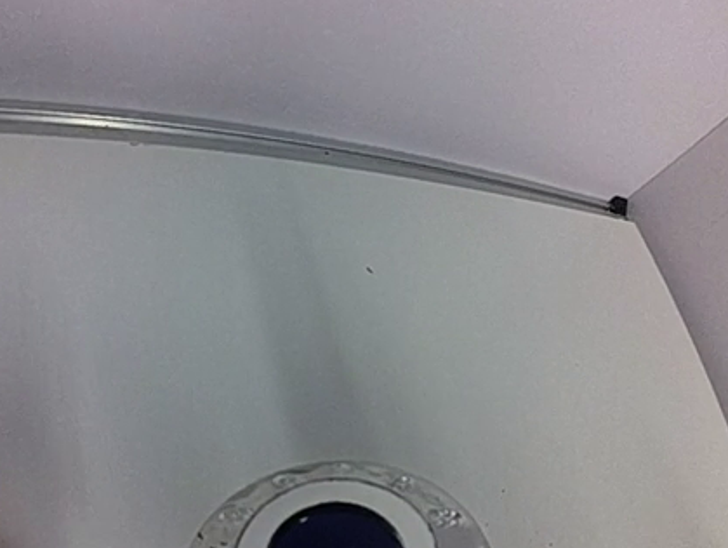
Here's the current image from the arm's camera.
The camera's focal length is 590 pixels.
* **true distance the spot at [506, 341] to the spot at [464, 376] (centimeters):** 6.6
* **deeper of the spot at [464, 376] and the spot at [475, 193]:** spot at [475, 193]
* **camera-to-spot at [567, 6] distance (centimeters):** 44.9
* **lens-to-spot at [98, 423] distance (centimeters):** 27.1
